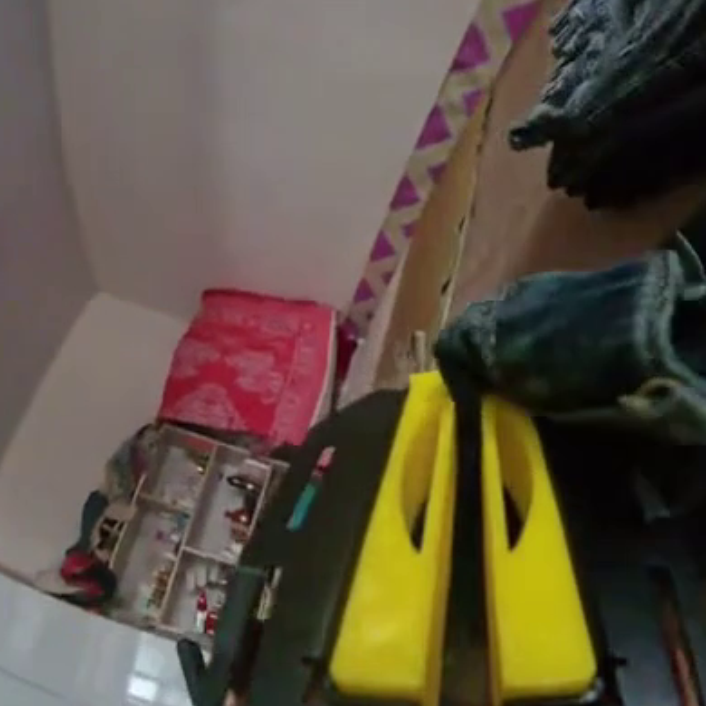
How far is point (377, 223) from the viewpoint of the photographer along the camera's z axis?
3475mm

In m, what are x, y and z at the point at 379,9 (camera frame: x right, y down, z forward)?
(0.064, -1.763, 2.321)

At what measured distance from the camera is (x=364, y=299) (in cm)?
413.6

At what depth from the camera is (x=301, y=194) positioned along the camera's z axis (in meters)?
3.44

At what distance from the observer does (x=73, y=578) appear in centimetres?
321.4

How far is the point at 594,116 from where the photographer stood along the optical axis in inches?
20.11

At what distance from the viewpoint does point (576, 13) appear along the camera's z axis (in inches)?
25.07

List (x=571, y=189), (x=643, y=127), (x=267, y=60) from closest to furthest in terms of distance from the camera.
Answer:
(x=643, y=127), (x=571, y=189), (x=267, y=60)

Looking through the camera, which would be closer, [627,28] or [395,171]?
[627,28]

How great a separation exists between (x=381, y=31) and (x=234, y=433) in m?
2.97

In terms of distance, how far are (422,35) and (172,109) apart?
170.9 cm

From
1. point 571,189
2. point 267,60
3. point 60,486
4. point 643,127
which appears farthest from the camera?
point 60,486

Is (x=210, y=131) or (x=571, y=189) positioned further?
(x=210, y=131)

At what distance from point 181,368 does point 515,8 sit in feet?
11.21

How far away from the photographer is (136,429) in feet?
13.62

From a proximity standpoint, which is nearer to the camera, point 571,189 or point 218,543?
point 571,189

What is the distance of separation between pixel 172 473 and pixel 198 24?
3.25 metres

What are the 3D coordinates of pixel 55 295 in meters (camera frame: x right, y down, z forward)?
(-2.636, -0.499, 4.170)

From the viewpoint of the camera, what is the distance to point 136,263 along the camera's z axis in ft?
14.39

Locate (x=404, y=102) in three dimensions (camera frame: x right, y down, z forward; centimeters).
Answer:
(24.9, -141.9, 271.0)

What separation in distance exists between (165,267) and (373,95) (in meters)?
2.46

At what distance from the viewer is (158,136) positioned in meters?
3.31

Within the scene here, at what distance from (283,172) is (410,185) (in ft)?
2.81
